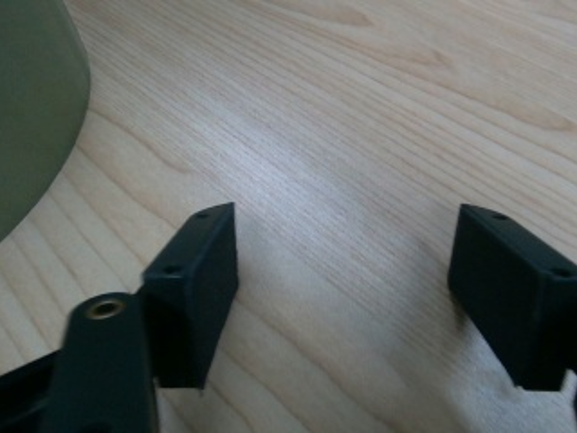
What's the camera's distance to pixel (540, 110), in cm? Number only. 12.9
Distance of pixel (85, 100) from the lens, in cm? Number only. 13.9
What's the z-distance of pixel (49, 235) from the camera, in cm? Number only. 11.7
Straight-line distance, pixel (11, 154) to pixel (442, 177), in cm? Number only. 12.1
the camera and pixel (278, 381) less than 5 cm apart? No
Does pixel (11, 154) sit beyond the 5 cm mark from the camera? Yes
